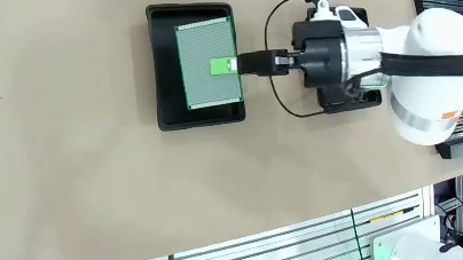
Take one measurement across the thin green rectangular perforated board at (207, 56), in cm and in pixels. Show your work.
Actual size ≈ 11.8 cm
Edge pixels: (202, 22), (216, 104)
Apparent size = sqrt((216 - 202)^2 + (104 - 22)^2) = 83 px
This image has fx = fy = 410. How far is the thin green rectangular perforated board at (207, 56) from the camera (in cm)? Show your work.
Depth = focal length * actual size / apparent size = 410 * 11.8 / 83 = 58.3 cm
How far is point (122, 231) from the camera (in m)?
0.606
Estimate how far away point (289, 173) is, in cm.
70.7
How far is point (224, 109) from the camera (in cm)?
65.4
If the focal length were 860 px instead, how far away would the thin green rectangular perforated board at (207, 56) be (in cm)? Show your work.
Depth = focal length * actual size / apparent size = 860 * 11.8 / 83 = 122.3 cm
